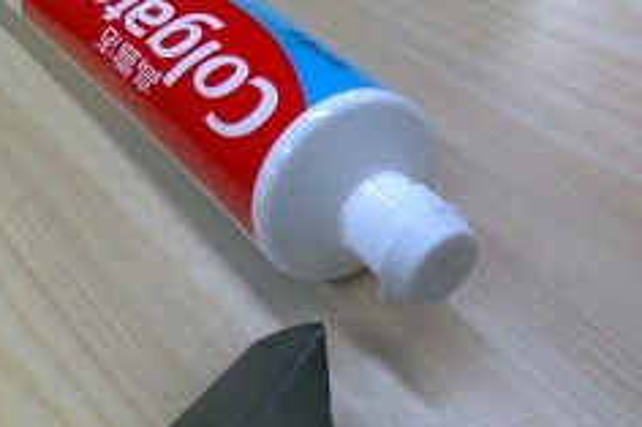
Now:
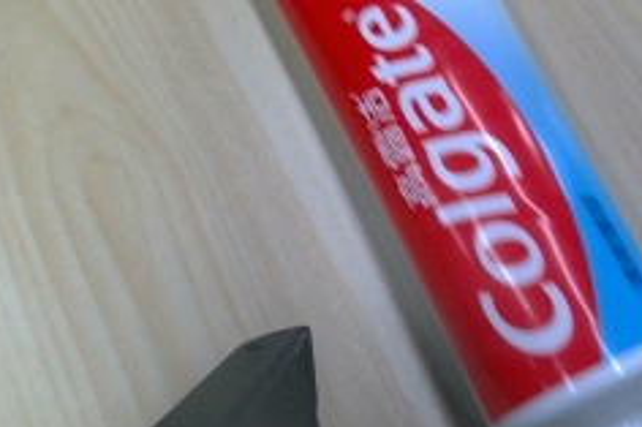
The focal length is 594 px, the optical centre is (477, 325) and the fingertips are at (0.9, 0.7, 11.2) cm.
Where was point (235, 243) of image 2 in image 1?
[34, 230]
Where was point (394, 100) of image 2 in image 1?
[121, 26]
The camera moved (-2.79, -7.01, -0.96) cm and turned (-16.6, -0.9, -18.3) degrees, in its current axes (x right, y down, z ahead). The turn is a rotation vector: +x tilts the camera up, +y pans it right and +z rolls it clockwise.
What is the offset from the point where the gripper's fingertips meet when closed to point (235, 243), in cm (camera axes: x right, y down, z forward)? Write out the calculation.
Same point in image 1: (34, 230)
Lens distortion: small
Without the rotation = (34, 230) rotated by (16.6, 0.9, 18.3) degrees = (78, -113)
Parallax in y = -113 − 243 = -356 px
Pixels from centre = -113 − 325 = -438 px
Depth = (focal length × move down − pixels from centre × move ahead) / parallax = (594 × (-7.01) − (-438) × (-0.96)) / (-356) = (-4163.94 − 420.48) / (-356) = -4584.42 / (-356) = 12.9 cm
Right of the camera = (x − centre x) × depth / focal length = (235 − 477) × 12.9 / 594 = -5.3 cm
Down from the camera = (y − centre y) × depth / focal length = (243 − 325) × 12.9 / 594 = -1.8 cm
From the fingertips = (right, down, depth) − fingertips = (-5.3, -1.8, 12.9) − (0.9, 0.7, 11.2) = (-6.2, -2.5, 1.7) cm
Between the fingers? no
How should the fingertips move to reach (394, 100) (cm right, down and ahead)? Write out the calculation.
Same point in image 1: (121, 26)
Lens distortion: small
Without the rotation = (121, 26) rotated by (16.6, 0.9, 18.3) degrees = (214, -362)
Parallax in y = -362 − 100 = -462 px
Pixels from centre = -362 − 325 = -687 px
Depth = (focal length × move down − pixels from centre × move ahead) / parallax = (594 × (-7.01) − (-687) × (-0.96)) / (-462) = (-4163.94 − 659.52) / (-462) = -4823.46 / (-462) = 10.4 cm
Right of the camera = (x − centre x) × depth / focal length = (394 − 477) × 10.4 / 594 = -1.5 cm
Down from the camera = (y − centre y) × depth / focal length = (100 − 325) × 10.4 / 594 = -3.9 cm
From the fingertips = (right, down, depth) − fingertips = (-1.5, -3.9, 10.4) − (0.9, 0.7, 11.2) = (-2.4, -4.6, -0.8) cm
Between the fingers? no
